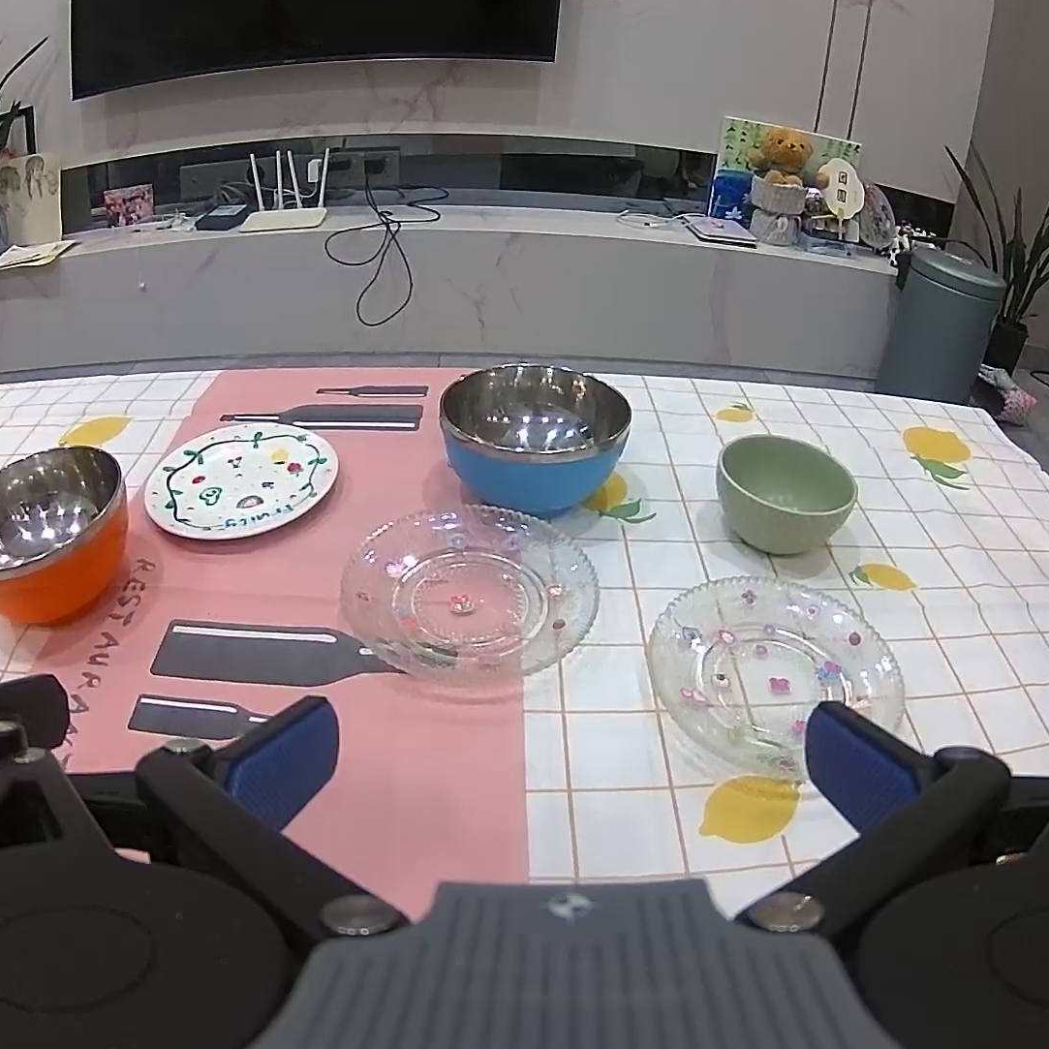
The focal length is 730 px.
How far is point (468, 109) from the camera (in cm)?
146.7
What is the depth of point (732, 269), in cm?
151.7
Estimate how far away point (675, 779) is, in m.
0.325
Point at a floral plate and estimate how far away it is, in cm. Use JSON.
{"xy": [744, 656], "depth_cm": 39.3}
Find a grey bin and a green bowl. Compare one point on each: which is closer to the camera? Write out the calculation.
Grey bin: pixel (949, 301), depth ≈ 137.1 cm
Green bowl: pixel (771, 515), depth ≈ 42.6 cm
Depths: 42.6 < 137.1
Closer to the camera: green bowl
